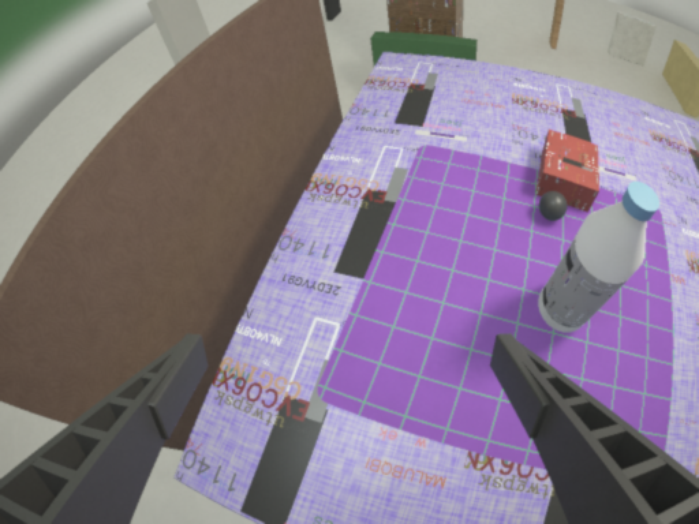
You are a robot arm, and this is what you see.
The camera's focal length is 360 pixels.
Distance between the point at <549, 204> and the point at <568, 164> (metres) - 0.078 m
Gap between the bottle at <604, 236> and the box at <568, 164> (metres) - 0.125 m
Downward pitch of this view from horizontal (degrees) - 57°
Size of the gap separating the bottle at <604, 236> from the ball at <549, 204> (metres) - 0.082 m
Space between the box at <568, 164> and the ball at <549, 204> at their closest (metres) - 0.010 m
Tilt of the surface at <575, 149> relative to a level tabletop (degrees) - 0°
